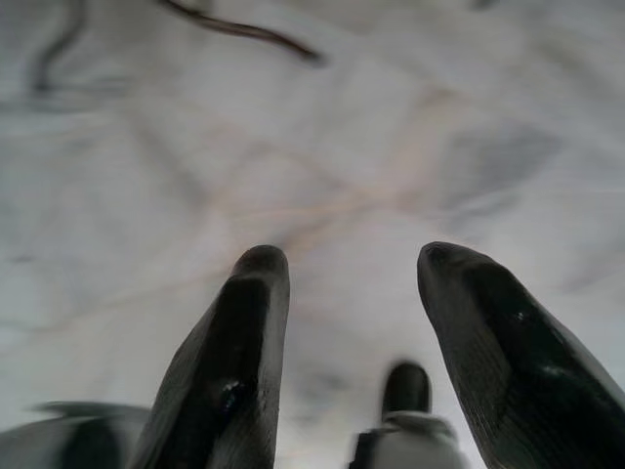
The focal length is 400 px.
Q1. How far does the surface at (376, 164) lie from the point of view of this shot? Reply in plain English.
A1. The camera is separated from the surface at (376, 164) by 783 millimeters.

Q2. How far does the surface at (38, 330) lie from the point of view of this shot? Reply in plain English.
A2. The camera is separated from the surface at (38, 330) by 788 millimeters.

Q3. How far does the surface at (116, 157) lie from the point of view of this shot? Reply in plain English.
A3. The camera is separated from the surface at (116, 157) by 829 millimeters.

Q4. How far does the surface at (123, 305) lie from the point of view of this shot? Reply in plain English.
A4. The camera is separated from the surface at (123, 305) by 775 millimeters.

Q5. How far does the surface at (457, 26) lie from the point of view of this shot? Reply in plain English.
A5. The camera is separated from the surface at (457, 26) by 828 millimeters.

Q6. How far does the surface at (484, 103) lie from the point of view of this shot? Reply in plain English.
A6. The camera is separated from the surface at (484, 103) by 800 millimeters.

